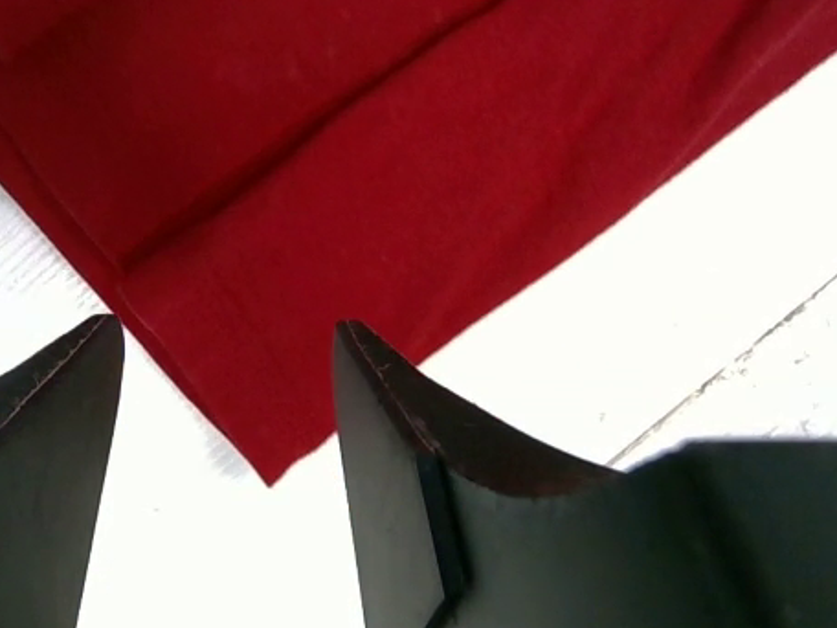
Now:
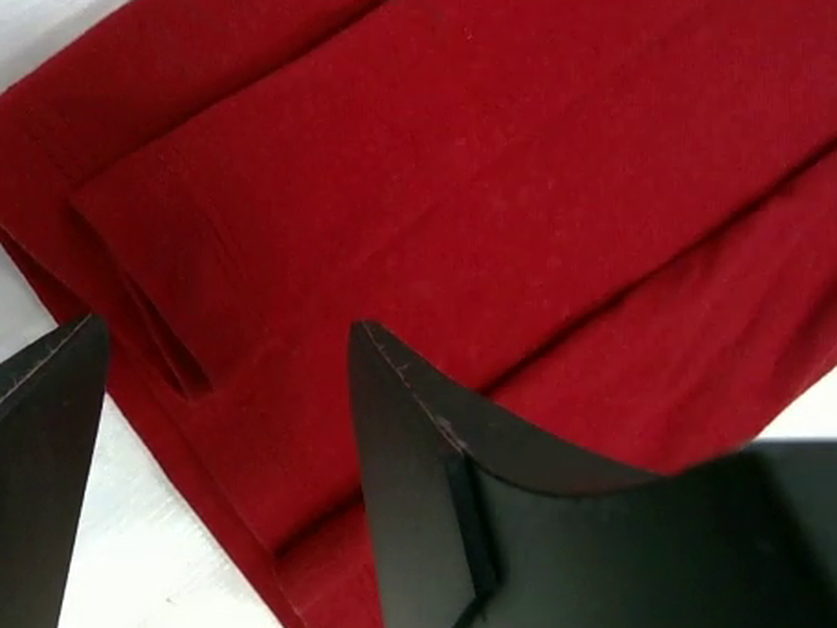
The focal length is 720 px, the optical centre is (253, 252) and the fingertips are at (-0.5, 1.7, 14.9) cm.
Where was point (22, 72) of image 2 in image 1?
out of view
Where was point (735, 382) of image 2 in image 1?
[642, 107]
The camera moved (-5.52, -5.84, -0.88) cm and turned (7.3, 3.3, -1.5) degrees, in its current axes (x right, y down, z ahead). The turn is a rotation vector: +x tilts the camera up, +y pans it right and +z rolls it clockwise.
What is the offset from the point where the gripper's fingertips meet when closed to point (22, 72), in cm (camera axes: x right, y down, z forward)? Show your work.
Match in image 1: out of view, so can't triangulate
Depth by eye ~ 15.1 cm
Right of the camera = (x - centre x) * depth / focal length = (22 - 253) * 15.1 / 720 = -4.8 cm
Down from the camera = (y - centre y) * depth / focal length = (72 - 252) * 15.1 / 720 = -3.8 cm
From the fingertips = (right, down, depth) - fingertips = (-4.8, -3.8, 15.1) - (-0.5, 1.7, 14.9) = (-4.3, -5.5, 0.2) cm
Is that point where the fingertips would close? no
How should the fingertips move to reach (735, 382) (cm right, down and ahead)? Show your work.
Match in image 1: (642, 107)
Lens distortion: small
Corrected for the turn = (642, 107) rotated by (-7.3, -3.3, 1.5) degrees = (587, 213)
Parallax in y = 213 - 382 = -169 px
Pixels from centre = 213 - 252 = -39 px
Depth = (focal length * move down - pixels from centre * move ahead) / parallax = (720 * (-5.84) - (-39) * (-0.88)) / (-169) = (-4204.8 - 34.32) / (-169) = -4239.12 / (-169) = 25.1 cm
Right of the camera ~ 17.1 cm
Down from the camera ~ 4.6 cm
From the fingertips = (right, down, depth) - fingertips = (17.1, 4.6, 25.1) - (-0.5, 1.7, 14.9) = (17.6, 2.9, 10.2) cm
Is that point where the fingertips would close? no
